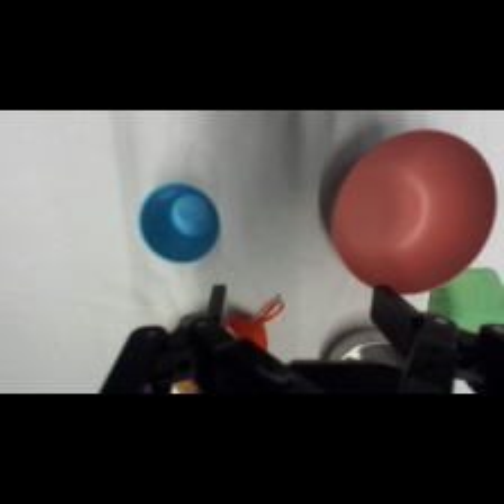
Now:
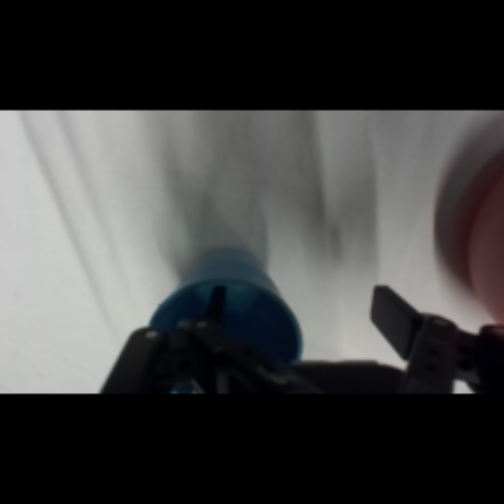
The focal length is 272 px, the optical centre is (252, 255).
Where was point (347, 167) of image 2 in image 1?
[271, 155]
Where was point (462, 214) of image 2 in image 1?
[335, 195]
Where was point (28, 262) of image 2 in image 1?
[73, 179]
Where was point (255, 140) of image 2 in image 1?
[221, 131]
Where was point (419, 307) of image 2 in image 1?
[309, 250]
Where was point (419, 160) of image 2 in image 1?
[312, 158]
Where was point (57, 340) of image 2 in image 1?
[77, 235]
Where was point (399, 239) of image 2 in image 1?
[299, 204]
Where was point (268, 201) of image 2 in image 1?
[225, 167]
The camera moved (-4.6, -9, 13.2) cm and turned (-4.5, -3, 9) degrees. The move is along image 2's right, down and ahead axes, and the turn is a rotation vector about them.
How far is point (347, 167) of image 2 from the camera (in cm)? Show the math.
Same point in image 1: (271, 155)
Lens distortion: small
Without the rotation = (271, 155) rotated by (4.5, 3, -9) degrees = (268, 127)
Shift in x = 268 - 347 = -79 px
Pixels from centre = 268 - 252 = 16 px
Depth = (focal length * move right - pixels from centre * move ahead) / shift = (272 * (-4.6) - 16 * 13.2) / (-79) = (-1251.2 - 211.2) / (-79) = -1462.4 / (-79) = 18.5 cm
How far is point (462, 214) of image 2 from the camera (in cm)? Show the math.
Same point in image 1: (335, 195)
Lens distortion: small
Without the rotation = (335, 195) rotated by (4.5, 3, -9) degrees = (340, 157)
Shift in x = 340 - 462 = -122 px
Pixels from centre = 340 - 252 = 88 px
Depth = (focal length * move right - pixels from centre * move ahead) / shift = (272 * (-4.6) - 88 * 13.2) / (-122) = (-1251.2 - 1161.6) / (-122) = -2412.8 / (-122) = 19.8 cm
